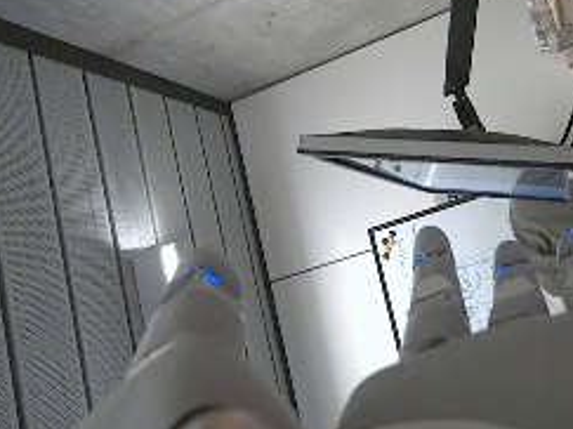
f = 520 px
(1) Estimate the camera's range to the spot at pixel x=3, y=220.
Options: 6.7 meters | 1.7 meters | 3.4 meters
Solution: 1.7 meters
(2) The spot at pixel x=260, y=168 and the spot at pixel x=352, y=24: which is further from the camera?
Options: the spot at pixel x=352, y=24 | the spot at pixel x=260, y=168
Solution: the spot at pixel x=260, y=168
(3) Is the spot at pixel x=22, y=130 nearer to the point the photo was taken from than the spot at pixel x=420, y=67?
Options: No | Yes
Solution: Yes
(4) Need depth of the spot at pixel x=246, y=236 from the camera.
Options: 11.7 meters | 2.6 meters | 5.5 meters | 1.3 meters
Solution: 2.6 meters
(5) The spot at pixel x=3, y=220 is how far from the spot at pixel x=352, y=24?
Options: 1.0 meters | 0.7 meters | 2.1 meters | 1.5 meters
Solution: 1.5 meters
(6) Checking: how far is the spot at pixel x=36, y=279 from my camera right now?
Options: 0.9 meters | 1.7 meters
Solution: 1.7 meters
